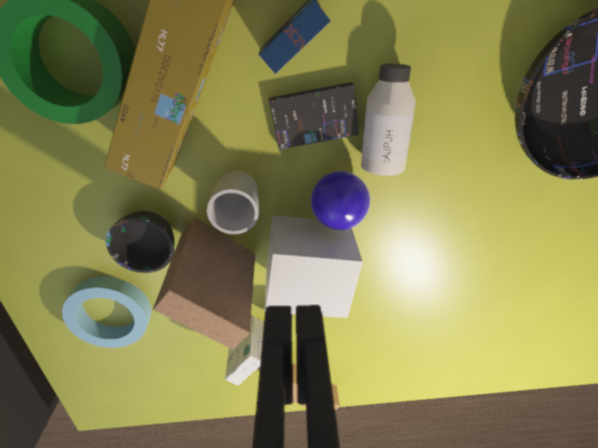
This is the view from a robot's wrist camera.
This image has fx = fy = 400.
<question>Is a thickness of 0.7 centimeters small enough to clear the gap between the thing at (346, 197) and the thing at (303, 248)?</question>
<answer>Yes.</answer>
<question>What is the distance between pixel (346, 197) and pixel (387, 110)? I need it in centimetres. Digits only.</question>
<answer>9.5</answer>
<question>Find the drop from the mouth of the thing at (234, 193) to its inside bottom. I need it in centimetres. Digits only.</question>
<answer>5.2</answer>
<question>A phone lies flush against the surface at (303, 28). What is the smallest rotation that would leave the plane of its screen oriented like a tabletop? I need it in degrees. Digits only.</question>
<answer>0</answer>
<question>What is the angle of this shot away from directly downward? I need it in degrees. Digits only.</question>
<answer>31</answer>
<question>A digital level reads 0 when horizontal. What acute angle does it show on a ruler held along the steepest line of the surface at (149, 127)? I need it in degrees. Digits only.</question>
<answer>0</answer>
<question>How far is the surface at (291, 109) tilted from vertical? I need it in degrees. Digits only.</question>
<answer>90</answer>
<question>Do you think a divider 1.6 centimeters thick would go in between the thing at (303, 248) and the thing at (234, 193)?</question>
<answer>Yes.</answer>
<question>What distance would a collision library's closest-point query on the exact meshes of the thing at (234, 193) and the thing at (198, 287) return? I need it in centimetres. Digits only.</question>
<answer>3.5</answer>
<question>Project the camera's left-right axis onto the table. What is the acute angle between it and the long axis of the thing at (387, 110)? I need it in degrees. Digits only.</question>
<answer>89</answer>
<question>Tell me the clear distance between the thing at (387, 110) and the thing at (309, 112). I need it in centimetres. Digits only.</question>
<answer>0.6</answer>
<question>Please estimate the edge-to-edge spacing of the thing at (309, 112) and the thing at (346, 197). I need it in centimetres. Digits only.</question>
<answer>3.5</answer>
